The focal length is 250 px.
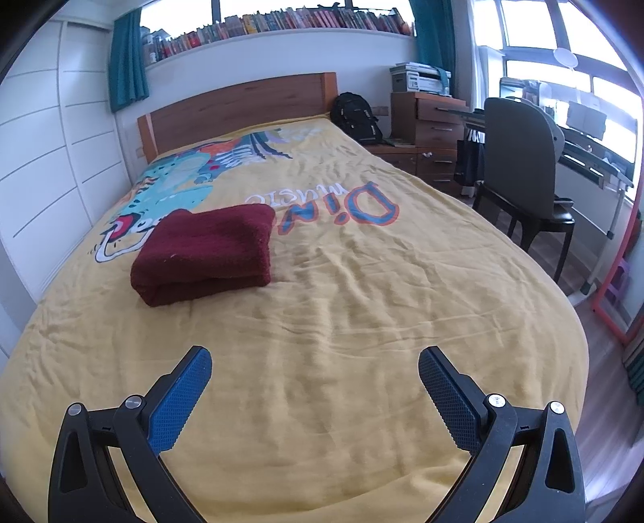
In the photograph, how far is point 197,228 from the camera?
393mm

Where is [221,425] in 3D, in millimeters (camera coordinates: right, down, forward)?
(-102, 159, 214)

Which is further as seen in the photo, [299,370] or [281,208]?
[281,208]

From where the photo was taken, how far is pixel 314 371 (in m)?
0.262

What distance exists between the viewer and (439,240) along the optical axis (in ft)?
1.412

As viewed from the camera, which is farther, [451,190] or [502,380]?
[451,190]

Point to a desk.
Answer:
[593, 159]

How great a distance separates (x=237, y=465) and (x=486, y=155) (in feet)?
4.272

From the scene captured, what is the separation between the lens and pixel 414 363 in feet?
0.844

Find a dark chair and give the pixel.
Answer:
(523, 177)

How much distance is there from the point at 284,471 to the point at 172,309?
0.956 feet

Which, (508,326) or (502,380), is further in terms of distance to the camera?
(508,326)

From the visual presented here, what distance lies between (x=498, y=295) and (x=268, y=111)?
1.839 m

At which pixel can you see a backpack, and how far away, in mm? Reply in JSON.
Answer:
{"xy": [358, 117], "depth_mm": 1490}

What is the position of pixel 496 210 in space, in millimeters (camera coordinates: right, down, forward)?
(1264, -459, 1392)

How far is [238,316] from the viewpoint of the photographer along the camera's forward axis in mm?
328

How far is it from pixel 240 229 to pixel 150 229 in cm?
43.3

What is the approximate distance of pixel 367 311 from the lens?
321mm

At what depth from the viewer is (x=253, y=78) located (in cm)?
137.1

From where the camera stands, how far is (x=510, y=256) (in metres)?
0.380
